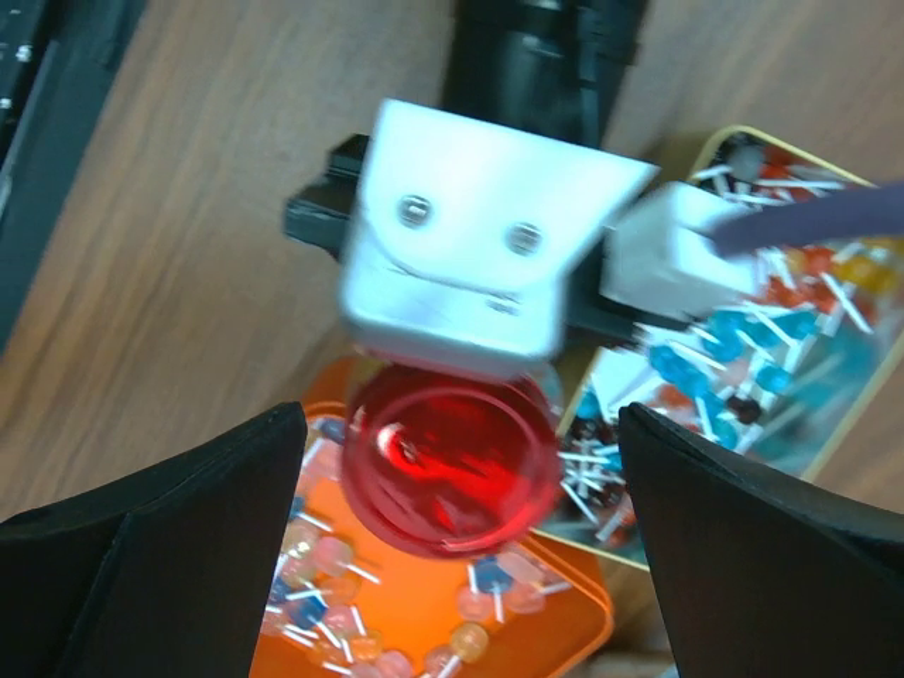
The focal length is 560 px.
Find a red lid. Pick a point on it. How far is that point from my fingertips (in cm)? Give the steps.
Where the fingertips would meet: at (458, 414), depth ≈ 14.9 cm
Red lid: at (449, 473), depth ≈ 14.9 cm
Forward = object depth - fingertip depth = 14.9 - 14.9 = 0.0 cm
Right of the fingertips ≈ -0.2 cm
Down from the fingertips ≈ 1.6 cm
Distance = sqrt(forward^2 + right^2 + down^2) = sqrt(0.0^2 + (-0.2)^2 + 1.6^2) = 1.6 cm
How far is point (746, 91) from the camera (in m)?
0.24
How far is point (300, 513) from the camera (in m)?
0.30
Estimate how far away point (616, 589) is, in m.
0.33
